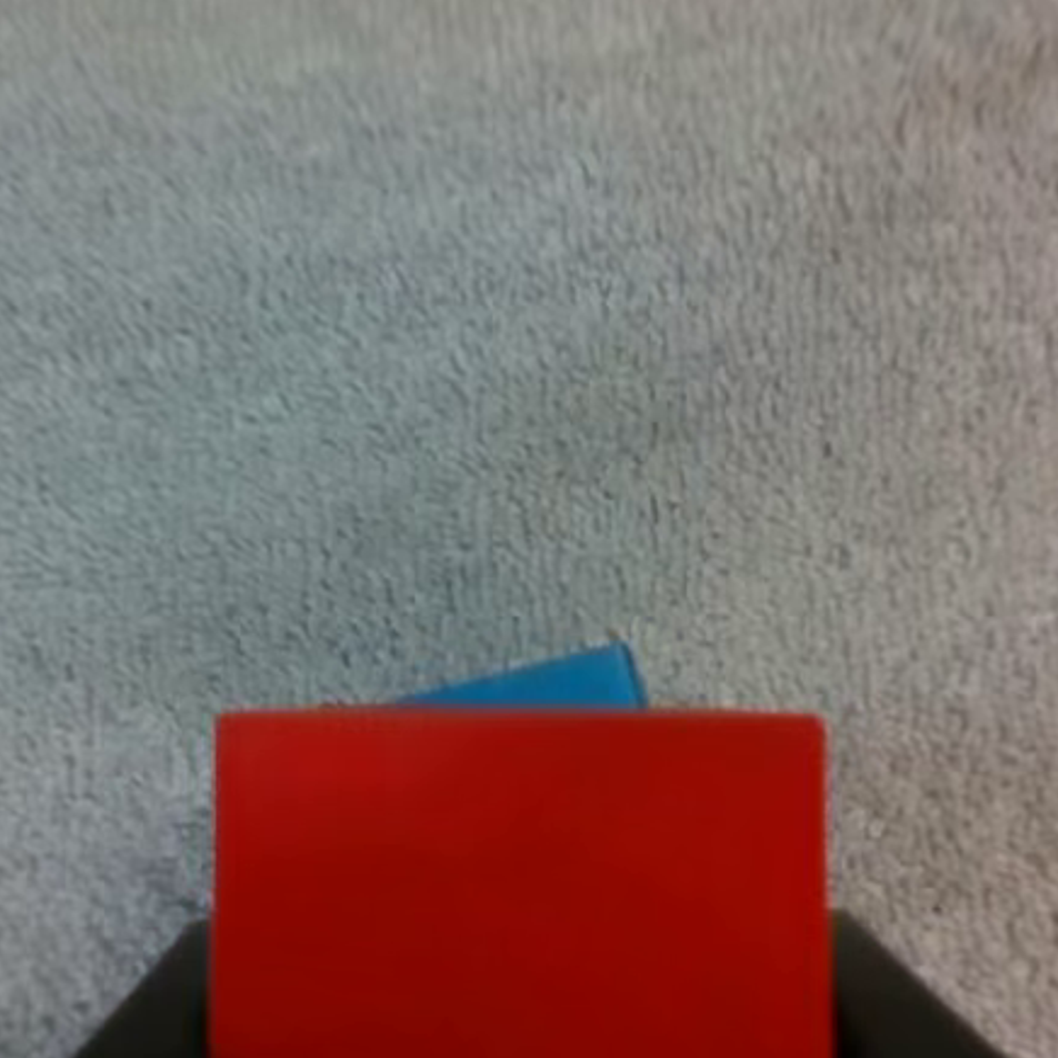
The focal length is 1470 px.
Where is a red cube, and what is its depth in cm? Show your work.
Location: (518, 928)
Endpoints: (212, 933), (828, 933)
Apparent span = 828 - 212 = 616 px
Physical span: about 3.8 cm
Depth = focal length * physical span / apparent span = 1470 * 3.8 / 616 = 9.1 cm
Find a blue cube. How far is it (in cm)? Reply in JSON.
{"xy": [549, 687], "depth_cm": 16.9}
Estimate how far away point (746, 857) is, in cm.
9.1
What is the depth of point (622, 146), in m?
0.218
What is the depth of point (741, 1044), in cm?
9.0
